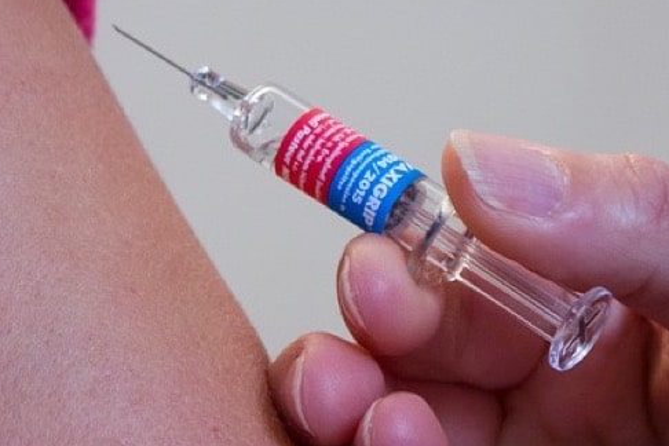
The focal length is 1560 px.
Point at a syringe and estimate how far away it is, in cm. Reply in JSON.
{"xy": [394, 204], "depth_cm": 21.8}
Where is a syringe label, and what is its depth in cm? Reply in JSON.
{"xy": [343, 170], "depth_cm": 21.5}
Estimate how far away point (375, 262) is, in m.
0.23
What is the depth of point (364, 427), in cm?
21.4
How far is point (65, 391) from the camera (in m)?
0.18
